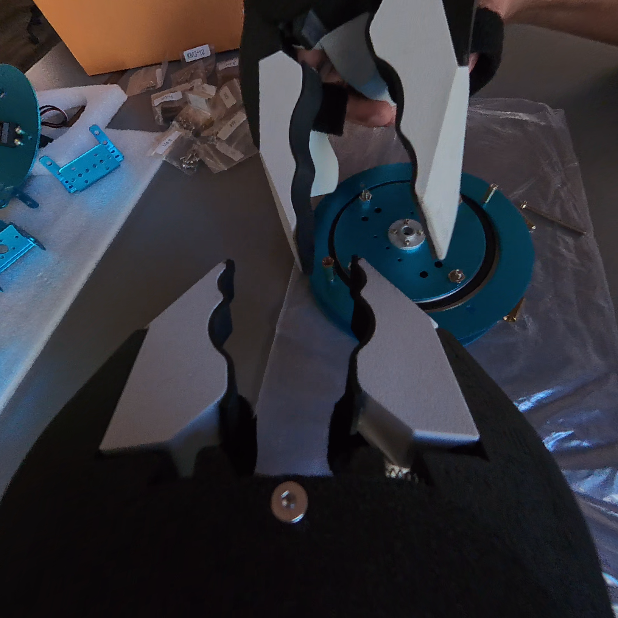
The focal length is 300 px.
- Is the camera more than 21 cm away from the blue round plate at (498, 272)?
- Nope
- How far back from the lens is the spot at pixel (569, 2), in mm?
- Close to 173 mm.
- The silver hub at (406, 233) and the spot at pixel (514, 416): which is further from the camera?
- That would be the silver hub at (406, 233).
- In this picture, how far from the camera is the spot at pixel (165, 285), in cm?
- The spot at pixel (165, 285) sits about 21.1 cm away.
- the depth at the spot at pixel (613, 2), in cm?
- That's 17.2 cm.
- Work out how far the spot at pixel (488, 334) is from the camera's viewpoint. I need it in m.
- Its depth is about 0.171 m.
